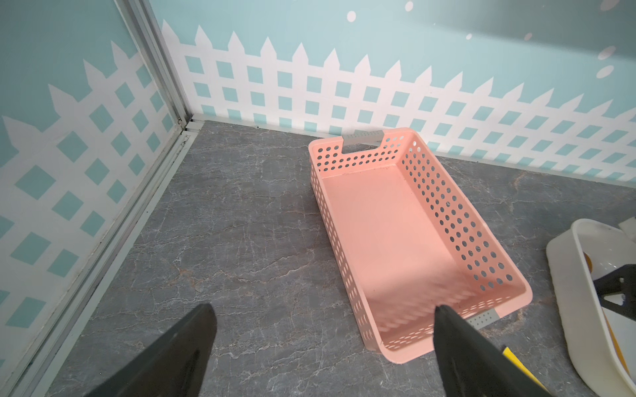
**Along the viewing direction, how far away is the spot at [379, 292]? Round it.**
33 cm.

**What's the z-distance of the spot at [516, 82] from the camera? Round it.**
42 cm.

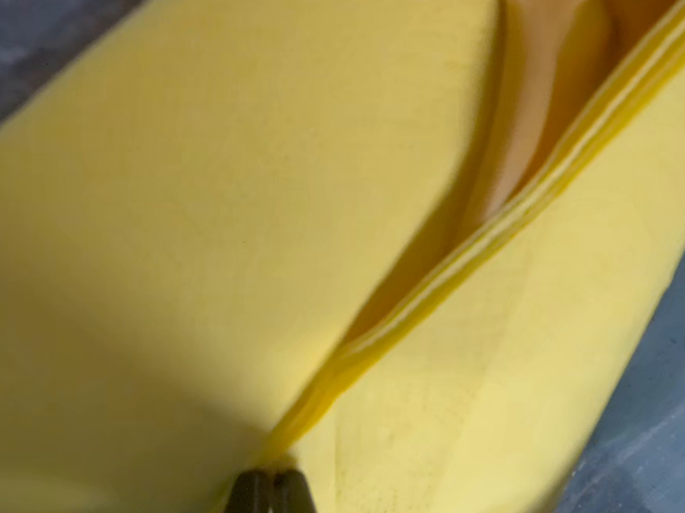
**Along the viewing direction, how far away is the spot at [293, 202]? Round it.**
7 cm.

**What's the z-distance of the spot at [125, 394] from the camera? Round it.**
7 cm.

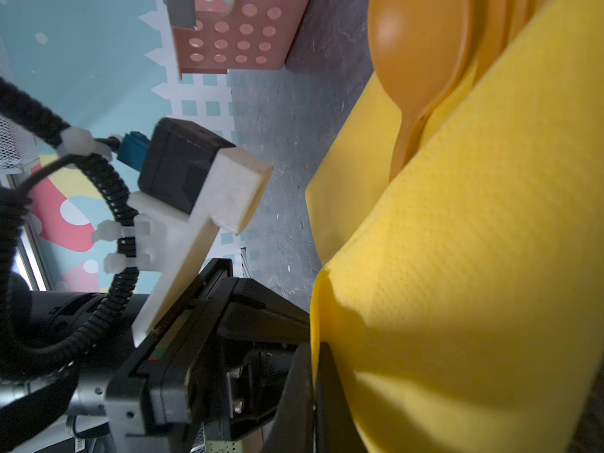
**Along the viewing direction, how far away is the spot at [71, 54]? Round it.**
48 cm.

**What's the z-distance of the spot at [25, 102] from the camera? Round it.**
9 cm.

